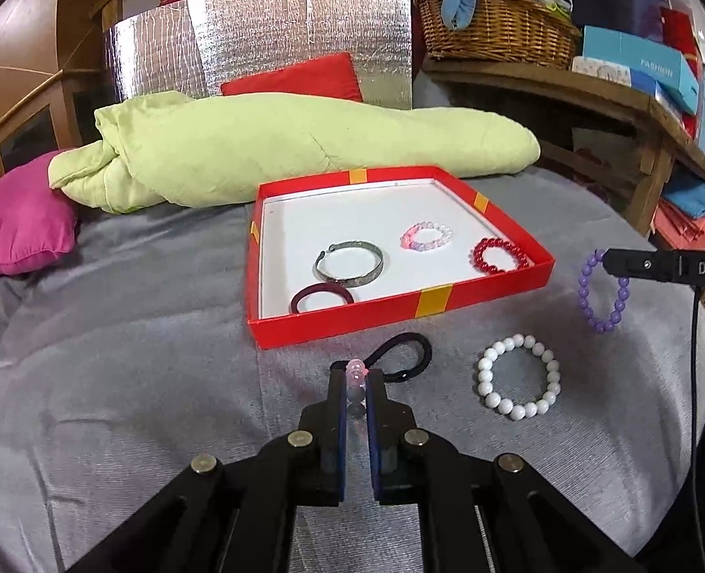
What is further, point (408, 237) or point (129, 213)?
point (129, 213)

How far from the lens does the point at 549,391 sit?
0.166 m

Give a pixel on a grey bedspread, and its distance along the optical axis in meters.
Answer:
(126, 357), 0.215 meters

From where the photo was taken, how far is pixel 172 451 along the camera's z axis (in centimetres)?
15.2

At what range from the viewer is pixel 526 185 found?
18.35 inches

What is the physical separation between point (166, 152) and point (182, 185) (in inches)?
2.22

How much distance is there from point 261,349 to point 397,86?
101.0 cm

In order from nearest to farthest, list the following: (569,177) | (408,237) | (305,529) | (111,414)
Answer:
(305,529)
(111,414)
(408,237)
(569,177)

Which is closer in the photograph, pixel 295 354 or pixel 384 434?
pixel 384 434

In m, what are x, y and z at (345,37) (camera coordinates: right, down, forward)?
(-0.020, -0.811, 0.757)

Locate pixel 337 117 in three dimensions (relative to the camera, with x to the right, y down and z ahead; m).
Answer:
(-0.021, -0.240, 0.391)

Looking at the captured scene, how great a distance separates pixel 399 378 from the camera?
18.9 centimetres

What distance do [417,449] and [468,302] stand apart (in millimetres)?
186

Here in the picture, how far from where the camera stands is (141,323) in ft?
0.814

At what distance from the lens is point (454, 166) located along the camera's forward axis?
17.55 inches

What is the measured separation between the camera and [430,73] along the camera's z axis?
2.877ft

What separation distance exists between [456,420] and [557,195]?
0.469 meters

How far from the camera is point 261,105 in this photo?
0.373 metres
